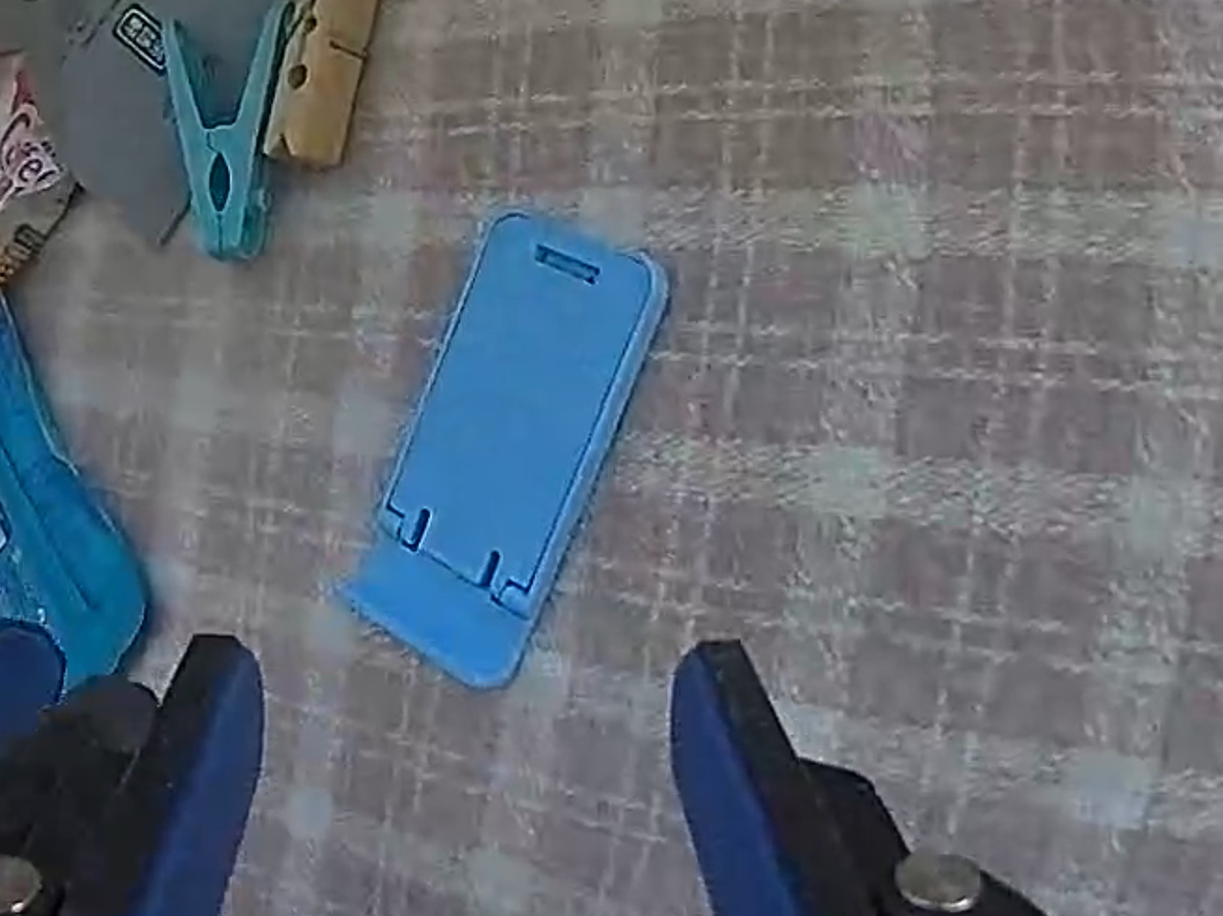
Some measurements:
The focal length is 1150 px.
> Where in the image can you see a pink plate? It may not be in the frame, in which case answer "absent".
absent
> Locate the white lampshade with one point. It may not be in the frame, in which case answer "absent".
absent
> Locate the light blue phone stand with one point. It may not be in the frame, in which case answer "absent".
511,430
